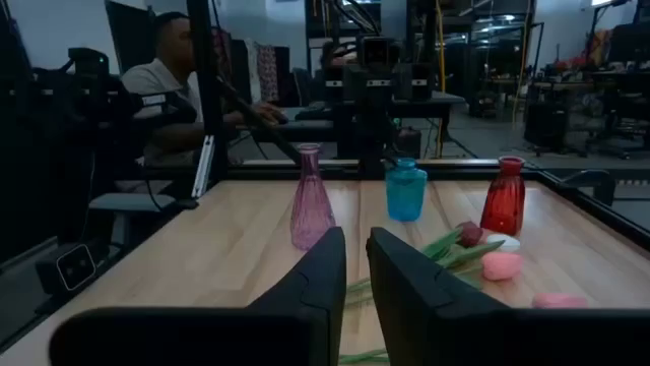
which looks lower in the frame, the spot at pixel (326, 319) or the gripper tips the spot at pixel (326, 319)
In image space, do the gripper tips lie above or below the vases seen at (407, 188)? below
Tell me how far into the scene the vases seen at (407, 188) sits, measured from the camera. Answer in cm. 51.5 cm
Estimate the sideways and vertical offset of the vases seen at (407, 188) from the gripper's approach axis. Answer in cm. right: 11.3 cm, down: 13.2 cm
